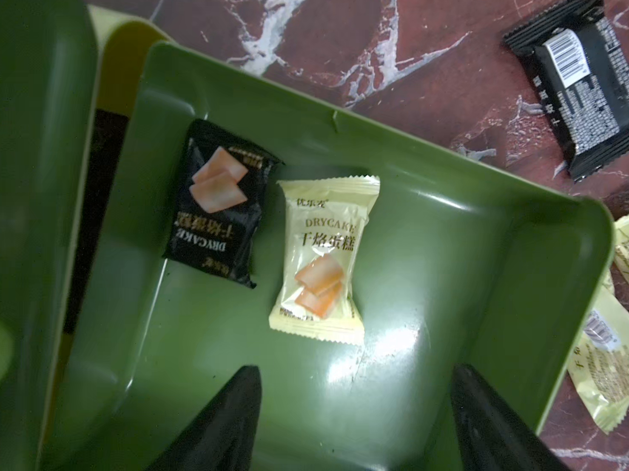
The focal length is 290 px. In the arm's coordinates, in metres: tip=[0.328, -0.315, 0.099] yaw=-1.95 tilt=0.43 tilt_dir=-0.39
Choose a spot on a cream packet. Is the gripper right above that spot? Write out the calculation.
Cream packet: pixel (314, 310)
Spot straight below the gripper: (354, 308)
Offset right in the image ≈ -0.022 m
Offset up in the image ≈ -0.001 m
Image right, in the arm's axes = (cos(yaw), sin(yaw)) = (cos(-1.95), sin(-1.95)) = (-0.370, -0.929)
Image up, in the arm's axes = (-sin(yaw), cos(yaw)) = (0.929, -0.370)
Move = offset right * image right + offset up * image up = -0.022 * (-0.370, -0.929) + (-0.001) * (0.929, -0.370) = (0.007, 0.021) m
New position = tip + move = (0.328, -0.315) + (0.007, 0.021) = (0.335, -0.294) m
Distance to move = sqrt(0.007^2 + 0.021^2) = 0.022 m
Lined up (within 0.02 m)? 0.022 >= 0.02, so no
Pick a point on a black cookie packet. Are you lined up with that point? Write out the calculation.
Black cookie packet: pixel (226, 167)
Spot straight below the gripper: (354, 308)
Offset right in the image ≈ -0.066 m
Offset up in the image ≈ 0.072 m
Image right, in the arm's axes = (cos(yaw), sin(yaw)) = (cos(-1.95), sin(-1.95)) = (-0.370, -0.929)
Image up, in the arm's axes = (-sin(yaw), cos(yaw)) = (0.929, -0.370)
Move = offset right * image right + offset up * image up = -0.066 * (-0.370, -0.929) + 0.072 * (0.929, -0.370) = (0.091, 0.035) m
New position = tip + move = (0.328, -0.315) + (0.091, 0.035) = (0.419, -0.280) m
Distance to move = sqrt(0.091^2 + 0.035^2) = 0.097 m
Lined up (within 0.02 m)? 0.097 >= 0.02, so no
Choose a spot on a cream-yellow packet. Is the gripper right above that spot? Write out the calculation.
Cream-yellow packet: pixel (615, 365)
Spot straight below the gripper: (354, 308)
Offset right in the image ≈ 0.138 m
Offset up in the image ≈ -0.029 m
Image right, in the arm's axes = (cos(yaw), sin(yaw)) = (cos(-1.95), sin(-1.95)) = (-0.370, -0.929)
Image up, in the arm's axes = (-sin(yaw), cos(yaw)) = (0.929, -0.370)
Move = offset right * image right + offset up * image up = 0.138 * (-0.370, -0.929) + (-0.029) * (0.929, -0.370) = (-0.078, -0.117) m
New position = tip + move = (0.328, -0.315) + (-0.078, -0.117) = (0.250, -0.432) m
Distance to move = sqrt((-0.078)^2 + (-0.117)^2) = 0.141 m
Lined up (within 0.02 m)? 0.141 >= 0.02, so no
